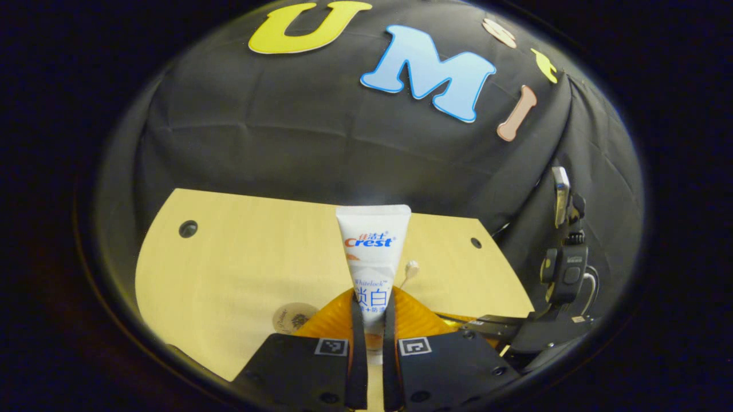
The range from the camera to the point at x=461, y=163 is 63.5 centimetres.
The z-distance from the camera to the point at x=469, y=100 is 45.6 centimetres.
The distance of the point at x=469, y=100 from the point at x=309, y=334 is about 75.1 centimetres.
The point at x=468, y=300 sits 39.1 centimetres from the camera.
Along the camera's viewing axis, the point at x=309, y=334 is 7.2 centimetres out.
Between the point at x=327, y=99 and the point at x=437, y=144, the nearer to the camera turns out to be the point at x=327, y=99.
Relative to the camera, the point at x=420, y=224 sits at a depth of 60.2 centimetres.
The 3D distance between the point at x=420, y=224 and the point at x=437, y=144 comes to 32.9 centimetres.
